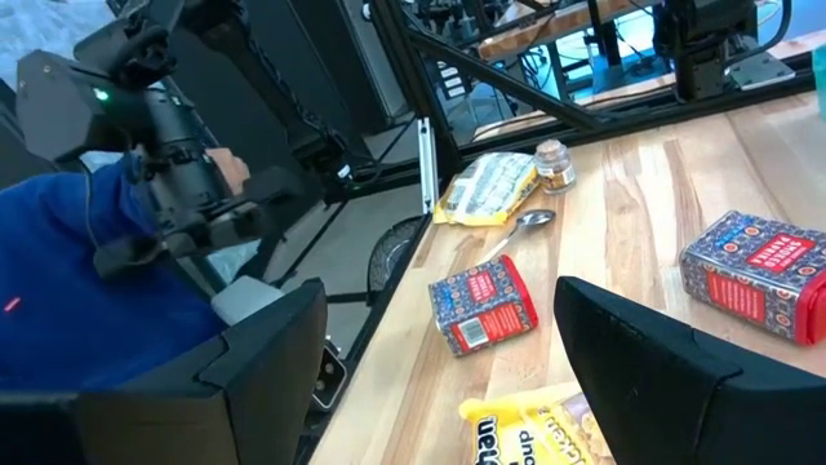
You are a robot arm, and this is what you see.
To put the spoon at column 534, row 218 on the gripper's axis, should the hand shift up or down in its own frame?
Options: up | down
down
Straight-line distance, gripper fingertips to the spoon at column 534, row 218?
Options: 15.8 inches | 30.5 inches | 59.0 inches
15.8 inches
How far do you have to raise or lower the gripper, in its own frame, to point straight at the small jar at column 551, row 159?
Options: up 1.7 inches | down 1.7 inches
down 1.7 inches
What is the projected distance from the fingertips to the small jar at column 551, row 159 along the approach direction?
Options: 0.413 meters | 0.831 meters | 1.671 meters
0.413 meters
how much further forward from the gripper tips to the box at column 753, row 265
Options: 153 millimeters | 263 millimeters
153 millimeters
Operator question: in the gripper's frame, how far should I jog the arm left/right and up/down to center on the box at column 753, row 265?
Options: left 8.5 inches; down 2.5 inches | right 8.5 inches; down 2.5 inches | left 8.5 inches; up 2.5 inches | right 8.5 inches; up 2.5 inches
right 8.5 inches; down 2.5 inches
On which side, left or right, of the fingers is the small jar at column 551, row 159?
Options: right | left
right
